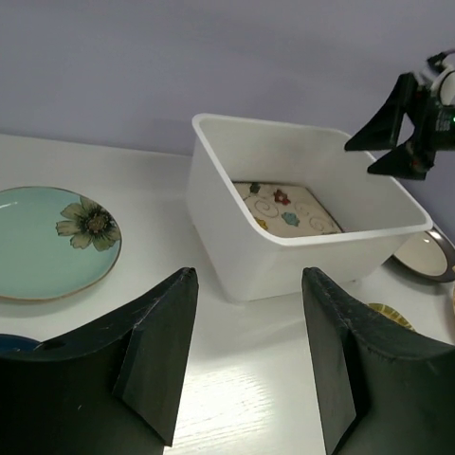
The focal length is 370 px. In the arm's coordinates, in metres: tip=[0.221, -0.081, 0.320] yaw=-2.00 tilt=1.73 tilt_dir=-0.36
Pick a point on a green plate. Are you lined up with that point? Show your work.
Green plate: pixel (33, 242)
Going straight down, the gripper lands: below the picture
Gap right in the picture ≈ -0.199 m
Gap up in the picture ≈ 0.252 m
Picture right, in the arm's axes = (cos(yaw), sin(yaw)) = (cos(-2.00), sin(-2.00)) = (-0.416, -0.909)
Picture up, in the arm's axes = (-sin(yaw), cos(yaw)) = (0.909, -0.416)
Move = gap right * picture right + gap up * picture up = -0.199 * (-0.416, -0.909) + 0.252 * (0.909, -0.416) = (0.312, 0.076) m
Target = tip + move = (0.221, -0.081) + (0.312, 0.076) = (0.533, -0.005) m
Length of the move = sqrt(0.312^2 + 0.076^2) = 0.321 m
Lined up (within 0.02 m)? 0.321 >= 0.02, so no
